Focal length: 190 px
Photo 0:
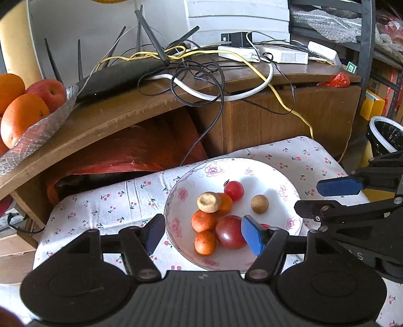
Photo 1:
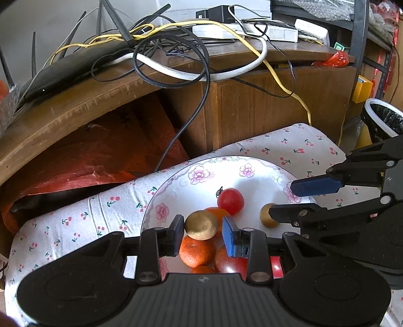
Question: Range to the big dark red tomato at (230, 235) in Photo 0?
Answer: 0.198 metres.

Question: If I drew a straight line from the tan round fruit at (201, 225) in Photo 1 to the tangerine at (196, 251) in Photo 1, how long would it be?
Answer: 0.026 metres.

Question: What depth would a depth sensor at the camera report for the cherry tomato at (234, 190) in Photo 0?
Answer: 0.260 metres.

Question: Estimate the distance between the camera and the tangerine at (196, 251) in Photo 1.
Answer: 0.152 metres.

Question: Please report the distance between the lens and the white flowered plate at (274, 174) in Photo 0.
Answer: 0.266 metres.

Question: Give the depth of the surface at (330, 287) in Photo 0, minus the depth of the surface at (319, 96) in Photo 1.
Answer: -0.273 metres.

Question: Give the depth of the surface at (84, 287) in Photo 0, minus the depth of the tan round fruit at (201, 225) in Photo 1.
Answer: -0.107 metres.

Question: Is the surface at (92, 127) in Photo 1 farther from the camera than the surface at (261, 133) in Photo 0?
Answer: No.

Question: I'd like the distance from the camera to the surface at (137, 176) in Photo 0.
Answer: 0.338 metres.

